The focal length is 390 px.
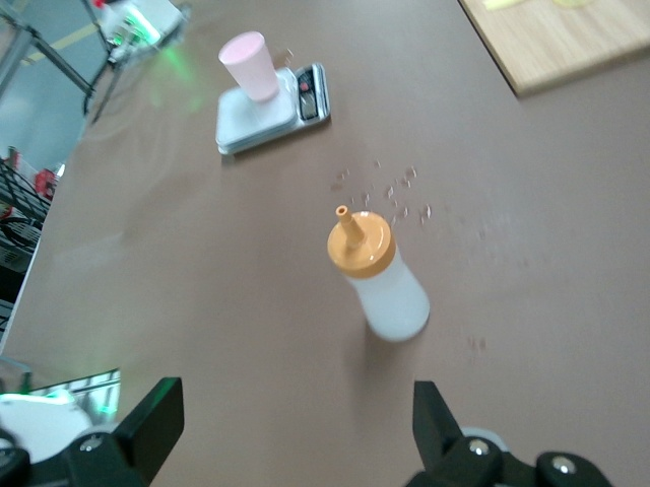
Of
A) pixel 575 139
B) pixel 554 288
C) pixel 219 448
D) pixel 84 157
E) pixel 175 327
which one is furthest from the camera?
pixel 84 157

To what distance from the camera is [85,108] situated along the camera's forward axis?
100.5 centimetres

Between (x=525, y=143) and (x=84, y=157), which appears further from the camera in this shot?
(x=84, y=157)

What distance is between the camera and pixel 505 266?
424 millimetres

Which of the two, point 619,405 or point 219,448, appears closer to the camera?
point 619,405

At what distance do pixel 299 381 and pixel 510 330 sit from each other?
23.0cm

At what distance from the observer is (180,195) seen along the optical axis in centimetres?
67.9

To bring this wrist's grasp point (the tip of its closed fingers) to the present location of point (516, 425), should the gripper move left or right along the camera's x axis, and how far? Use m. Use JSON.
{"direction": "right", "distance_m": 0.180}

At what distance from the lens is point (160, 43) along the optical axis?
1.027 metres

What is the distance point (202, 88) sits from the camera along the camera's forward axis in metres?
0.834

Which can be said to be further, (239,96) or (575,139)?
(239,96)

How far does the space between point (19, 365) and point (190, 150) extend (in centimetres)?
44.8

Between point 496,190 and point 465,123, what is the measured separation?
4.87 inches

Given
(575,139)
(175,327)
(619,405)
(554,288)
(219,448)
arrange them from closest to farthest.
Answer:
(619,405) < (554,288) < (219,448) < (575,139) < (175,327)

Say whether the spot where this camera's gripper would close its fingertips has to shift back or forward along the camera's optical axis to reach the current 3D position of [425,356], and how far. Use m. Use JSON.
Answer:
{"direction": "forward", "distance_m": 0.243}

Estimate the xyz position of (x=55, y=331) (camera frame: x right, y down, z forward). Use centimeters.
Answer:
(-43.5, 13.8, 62.2)

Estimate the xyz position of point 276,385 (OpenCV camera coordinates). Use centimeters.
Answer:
(-5.8, 16.0, 44.8)

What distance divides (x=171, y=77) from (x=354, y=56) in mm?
465

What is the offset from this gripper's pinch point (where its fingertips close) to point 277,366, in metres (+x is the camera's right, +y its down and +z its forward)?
(-0.047, 0.082, 0.294)

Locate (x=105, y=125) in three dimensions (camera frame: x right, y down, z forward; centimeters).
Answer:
(-51.6, -27.9, 90.4)

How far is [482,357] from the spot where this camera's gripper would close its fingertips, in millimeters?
282

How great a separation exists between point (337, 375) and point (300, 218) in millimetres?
228

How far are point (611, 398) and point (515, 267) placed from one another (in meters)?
0.144

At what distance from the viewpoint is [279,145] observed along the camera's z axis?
0.653m

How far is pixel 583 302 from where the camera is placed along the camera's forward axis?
0.379m

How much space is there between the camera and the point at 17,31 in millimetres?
1638

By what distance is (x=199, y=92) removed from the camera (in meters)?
0.832
